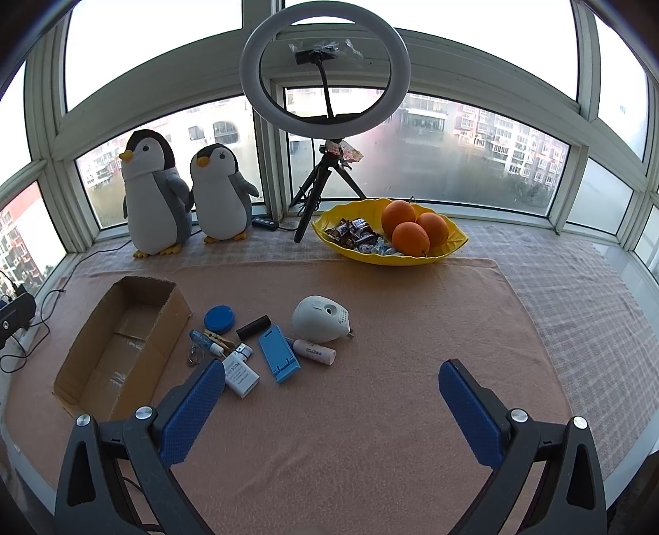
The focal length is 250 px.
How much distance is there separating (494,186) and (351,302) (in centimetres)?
56.1

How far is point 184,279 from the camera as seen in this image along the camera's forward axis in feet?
1.452

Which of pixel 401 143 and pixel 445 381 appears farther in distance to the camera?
pixel 401 143

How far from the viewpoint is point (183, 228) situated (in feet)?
1.658

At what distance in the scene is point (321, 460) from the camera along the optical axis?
0.230m

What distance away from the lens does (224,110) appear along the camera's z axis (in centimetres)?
42.8

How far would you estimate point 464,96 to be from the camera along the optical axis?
1.266 ft

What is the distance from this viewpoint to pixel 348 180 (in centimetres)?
51.1

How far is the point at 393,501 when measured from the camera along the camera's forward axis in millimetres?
191

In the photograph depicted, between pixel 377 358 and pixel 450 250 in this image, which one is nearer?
pixel 377 358

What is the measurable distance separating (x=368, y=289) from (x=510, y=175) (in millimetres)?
570

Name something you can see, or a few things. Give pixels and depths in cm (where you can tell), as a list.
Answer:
- empty open cardboard box (103, 312)
- white charger block (241, 372): 28.2 cm
- black cylinder (253, 326): 35.0 cm
- key ring (194, 355)
- blue round lid (220, 318): 36.0 cm
- blue phone stand (279, 359): 31.4 cm

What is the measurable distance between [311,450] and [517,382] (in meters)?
0.299

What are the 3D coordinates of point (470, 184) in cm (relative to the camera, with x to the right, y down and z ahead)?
(37.8, -27.7, 57.7)

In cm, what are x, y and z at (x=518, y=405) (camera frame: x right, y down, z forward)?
(26.0, 16.6, 25.1)

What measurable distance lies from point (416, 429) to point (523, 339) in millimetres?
246

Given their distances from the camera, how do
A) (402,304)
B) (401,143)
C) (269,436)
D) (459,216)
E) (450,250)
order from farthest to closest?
(459,216)
(401,143)
(450,250)
(402,304)
(269,436)

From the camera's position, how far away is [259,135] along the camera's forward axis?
45.0cm
